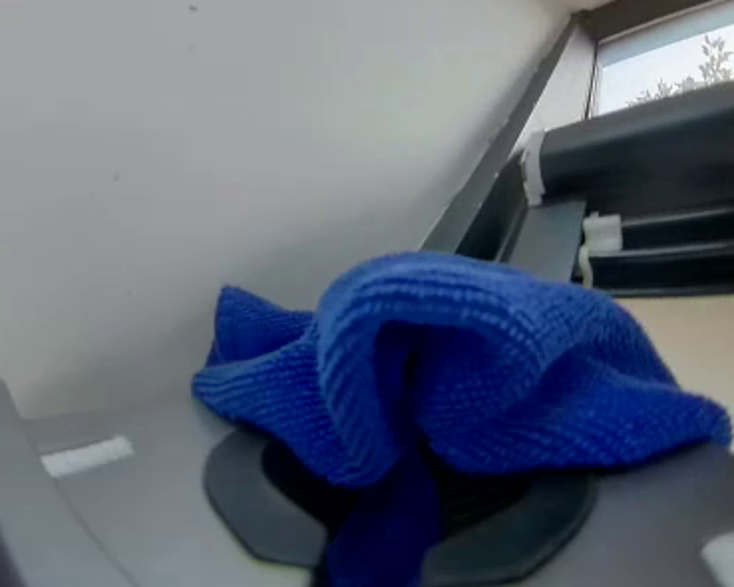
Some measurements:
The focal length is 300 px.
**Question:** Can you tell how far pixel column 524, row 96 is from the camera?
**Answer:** 0.270 m

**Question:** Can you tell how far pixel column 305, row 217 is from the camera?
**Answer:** 0.156 m

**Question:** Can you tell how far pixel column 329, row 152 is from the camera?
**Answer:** 0.160 m

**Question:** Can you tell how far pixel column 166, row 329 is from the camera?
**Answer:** 0.125 m

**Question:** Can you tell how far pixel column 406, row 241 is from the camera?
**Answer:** 0.193 m

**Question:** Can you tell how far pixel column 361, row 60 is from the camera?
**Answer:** 0.165 m

